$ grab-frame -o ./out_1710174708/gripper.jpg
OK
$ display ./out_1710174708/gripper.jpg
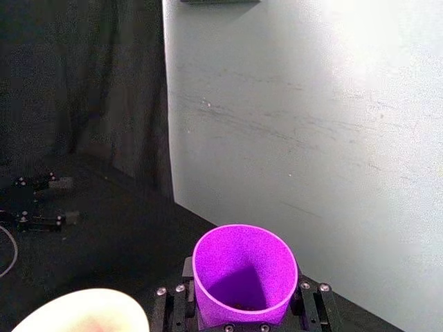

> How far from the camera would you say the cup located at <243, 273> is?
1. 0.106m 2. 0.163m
2.
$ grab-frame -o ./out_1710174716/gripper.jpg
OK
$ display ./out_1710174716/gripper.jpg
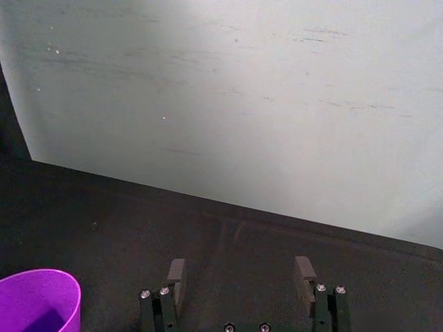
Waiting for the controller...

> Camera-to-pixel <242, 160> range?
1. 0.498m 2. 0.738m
2.
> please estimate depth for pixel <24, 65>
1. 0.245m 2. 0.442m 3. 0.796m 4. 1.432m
3.
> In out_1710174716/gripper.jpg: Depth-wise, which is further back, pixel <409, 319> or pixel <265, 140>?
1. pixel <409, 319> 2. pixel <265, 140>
2.
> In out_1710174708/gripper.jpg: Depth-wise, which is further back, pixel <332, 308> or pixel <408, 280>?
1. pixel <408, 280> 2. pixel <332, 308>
1.
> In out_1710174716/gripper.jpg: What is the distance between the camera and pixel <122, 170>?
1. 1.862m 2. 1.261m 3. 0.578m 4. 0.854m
4.
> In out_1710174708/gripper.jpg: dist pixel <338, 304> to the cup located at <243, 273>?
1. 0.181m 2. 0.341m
2.
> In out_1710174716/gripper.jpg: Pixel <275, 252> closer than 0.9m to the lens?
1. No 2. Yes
2.
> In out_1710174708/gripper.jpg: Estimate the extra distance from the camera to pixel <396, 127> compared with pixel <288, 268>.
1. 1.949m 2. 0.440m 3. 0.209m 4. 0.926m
2.
